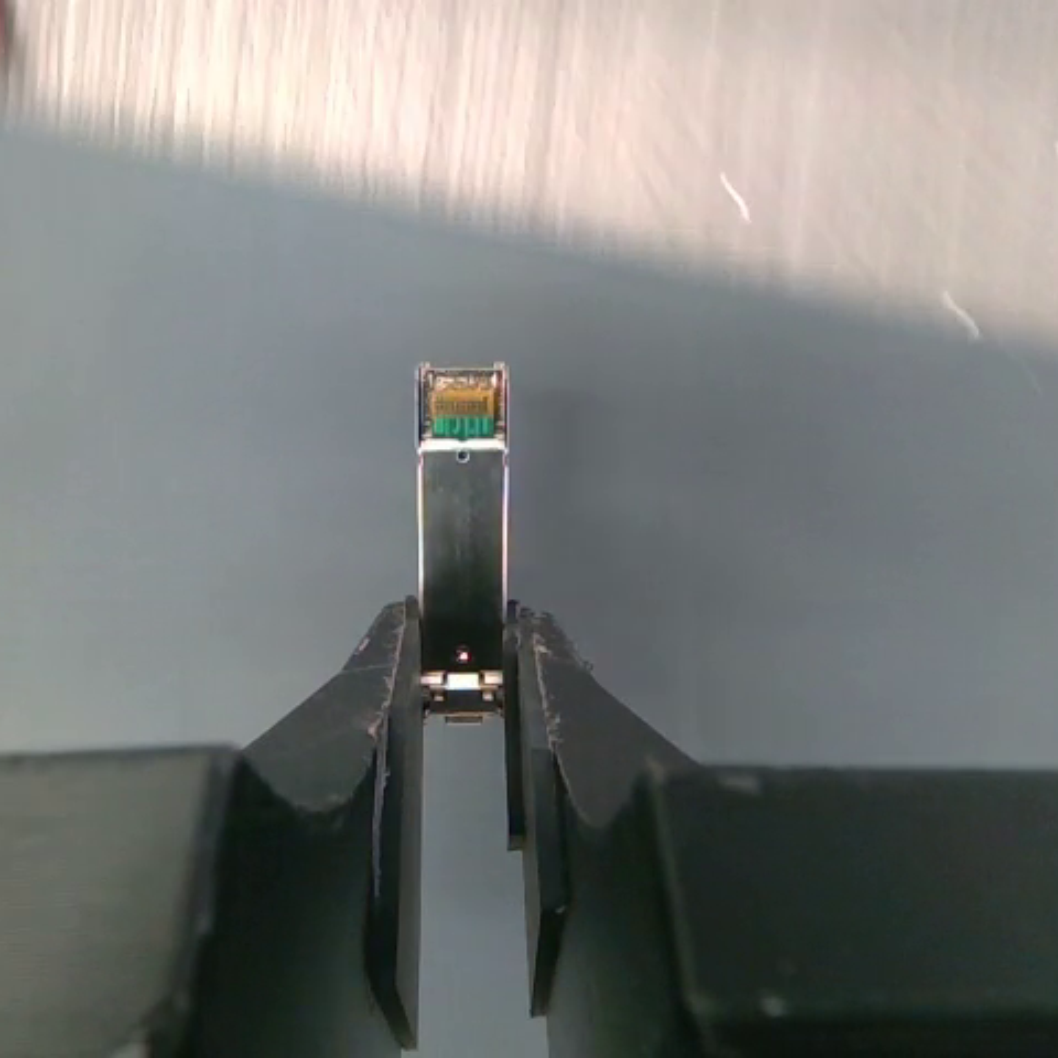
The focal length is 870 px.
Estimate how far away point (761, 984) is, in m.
0.029
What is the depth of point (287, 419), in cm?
22.4
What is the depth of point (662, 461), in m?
0.231
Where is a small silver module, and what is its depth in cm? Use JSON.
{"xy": [461, 402], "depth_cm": 14.2}
